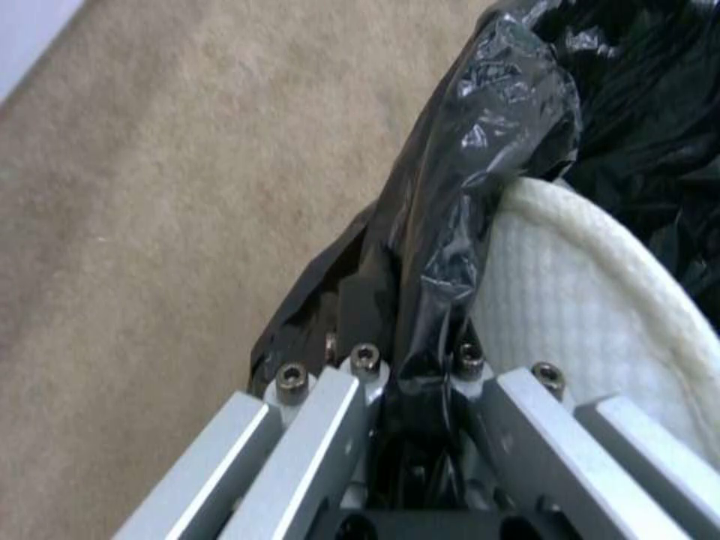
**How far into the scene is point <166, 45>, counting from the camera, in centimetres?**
55.1 cm

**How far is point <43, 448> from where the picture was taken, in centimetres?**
35.8 cm

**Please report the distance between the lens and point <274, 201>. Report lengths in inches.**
20.5 in

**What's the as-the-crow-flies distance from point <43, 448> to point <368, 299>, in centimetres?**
41.6 cm

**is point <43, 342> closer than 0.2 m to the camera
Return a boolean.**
False

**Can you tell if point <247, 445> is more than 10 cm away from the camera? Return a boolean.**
False

